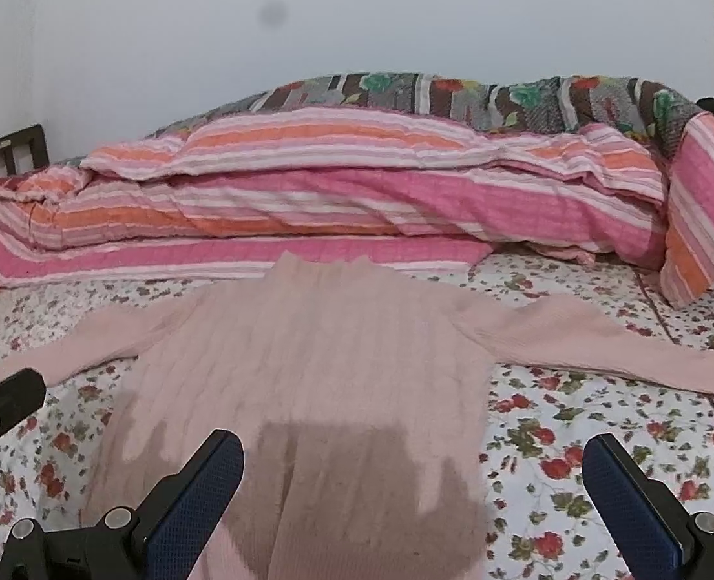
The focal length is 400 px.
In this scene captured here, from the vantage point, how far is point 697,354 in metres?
0.33

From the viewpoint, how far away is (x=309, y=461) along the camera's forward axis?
0.869ft

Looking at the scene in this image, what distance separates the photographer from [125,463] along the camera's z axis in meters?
0.28

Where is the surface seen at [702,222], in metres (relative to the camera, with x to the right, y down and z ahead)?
(0.465, -0.106, 0.389)

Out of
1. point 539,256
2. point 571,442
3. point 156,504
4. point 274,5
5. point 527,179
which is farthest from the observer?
point 274,5

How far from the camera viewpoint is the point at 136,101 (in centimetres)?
83.9

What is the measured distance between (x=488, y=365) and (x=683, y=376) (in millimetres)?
220

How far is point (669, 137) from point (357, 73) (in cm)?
57.6

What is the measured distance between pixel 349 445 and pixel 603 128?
628 millimetres

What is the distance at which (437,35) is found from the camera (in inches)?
25.72

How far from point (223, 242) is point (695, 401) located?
2.288 feet

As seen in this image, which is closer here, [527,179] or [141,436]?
[141,436]

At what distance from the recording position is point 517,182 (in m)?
0.55

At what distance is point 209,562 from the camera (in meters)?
0.21

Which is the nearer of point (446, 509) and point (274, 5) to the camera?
point (446, 509)

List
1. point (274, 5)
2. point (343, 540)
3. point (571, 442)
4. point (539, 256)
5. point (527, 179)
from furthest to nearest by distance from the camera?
1. point (274, 5)
2. point (539, 256)
3. point (527, 179)
4. point (571, 442)
5. point (343, 540)

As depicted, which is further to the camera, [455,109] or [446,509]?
[455,109]

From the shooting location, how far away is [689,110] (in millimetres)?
418

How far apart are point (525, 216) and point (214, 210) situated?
1.611 ft

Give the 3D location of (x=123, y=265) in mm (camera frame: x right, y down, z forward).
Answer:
(-424, -52, 632)

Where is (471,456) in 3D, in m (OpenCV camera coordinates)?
(0.081, 0.122, 0.264)

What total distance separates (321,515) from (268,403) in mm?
115

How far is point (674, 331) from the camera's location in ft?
1.31
